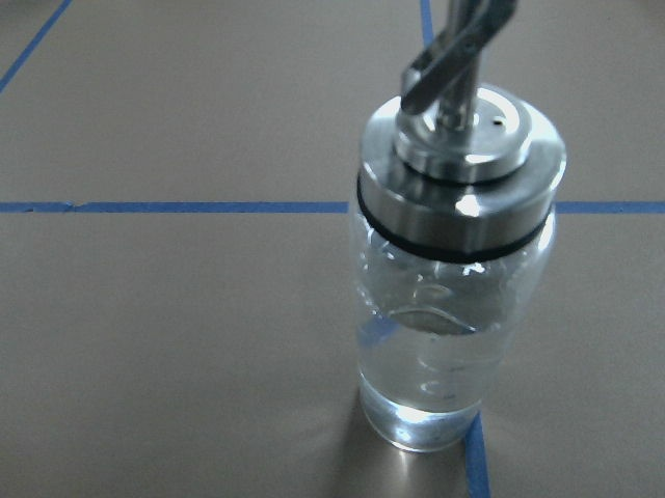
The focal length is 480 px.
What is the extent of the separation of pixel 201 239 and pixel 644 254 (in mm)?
282

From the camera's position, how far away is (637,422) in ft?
0.773

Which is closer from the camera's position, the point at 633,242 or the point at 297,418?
the point at 297,418

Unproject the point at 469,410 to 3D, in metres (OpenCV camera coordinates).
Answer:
(0.059, 0.071, 0.209)

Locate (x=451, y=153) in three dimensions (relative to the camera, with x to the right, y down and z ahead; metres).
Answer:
(0.027, -0.022, 0.111)

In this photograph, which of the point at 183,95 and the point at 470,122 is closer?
the point at 470,122

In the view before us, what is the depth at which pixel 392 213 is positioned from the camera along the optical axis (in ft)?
0.389

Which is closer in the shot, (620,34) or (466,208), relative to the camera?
(466,208)

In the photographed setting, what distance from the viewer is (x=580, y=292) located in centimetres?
28.2

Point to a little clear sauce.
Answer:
(436, 384)

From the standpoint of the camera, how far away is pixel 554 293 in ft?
0.928

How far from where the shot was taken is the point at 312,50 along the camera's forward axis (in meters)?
0.458

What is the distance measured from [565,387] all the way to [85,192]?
0.341 metres

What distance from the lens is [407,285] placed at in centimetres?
13.3

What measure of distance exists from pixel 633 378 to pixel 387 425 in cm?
13.5

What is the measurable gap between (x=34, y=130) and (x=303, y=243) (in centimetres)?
26.6

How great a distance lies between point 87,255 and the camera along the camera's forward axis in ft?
1.044

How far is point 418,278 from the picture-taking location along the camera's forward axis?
0.425 feet
